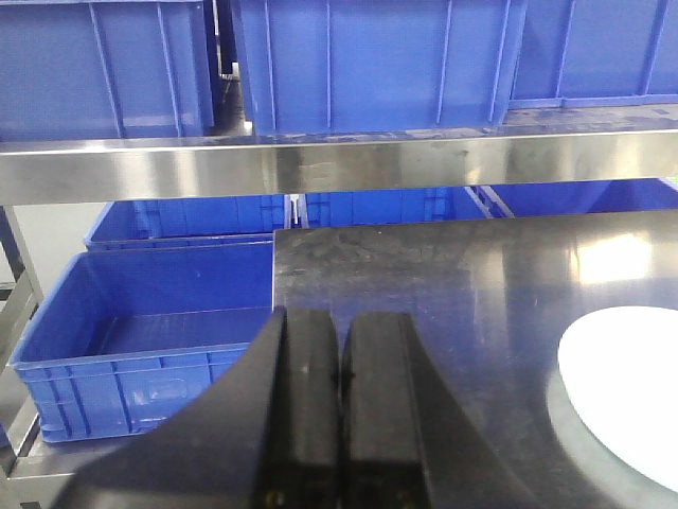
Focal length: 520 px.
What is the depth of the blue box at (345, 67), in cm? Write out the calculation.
True span ≈ 31.8 cm
Edge pixels: (241, 67), (514, 67)
Apparent span = 514 - 241 = 273 px
Distance from the camera = focal length * true span / apparent span = 520 * 31.8 / 273 = 60.6 cm
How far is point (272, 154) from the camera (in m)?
0.575
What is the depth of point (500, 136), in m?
0.594
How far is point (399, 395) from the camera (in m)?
0.086
